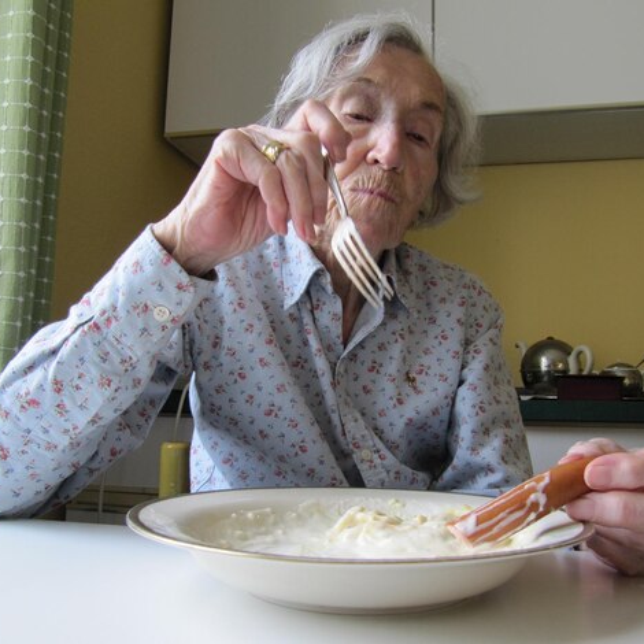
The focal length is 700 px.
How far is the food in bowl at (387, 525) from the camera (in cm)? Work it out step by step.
Opposite edges: (203, 541), (526, 534)
True size ~ 25.3 cm
Size in the image = sqrt((526 - 203)**2 + (541 - 534)**2) = 323 px
Distance = focal length * true size / size in the image = 700 * 25.3 / 323 = 54.8 cm
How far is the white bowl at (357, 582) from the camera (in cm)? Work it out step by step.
Opposite edges: (125, 517), (589, 535)
True size ~ 27.5 cm
Size in the image = sqrt((589 - 125)**2 + (535 - 517)**2) = 464 px
Distance = focal length * true size / size in the image = 700 * 27.5 / 464 = 41.5 cm
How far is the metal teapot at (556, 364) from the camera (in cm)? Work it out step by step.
Opposite edges: (519, 365), (593, 365)
True size ~ 20.8 cm
Size in the image = 593 - 519 = 74 px
Distance = focal length * true size / size in the image = 700 * 20.8 / 74 = 196.8 cm
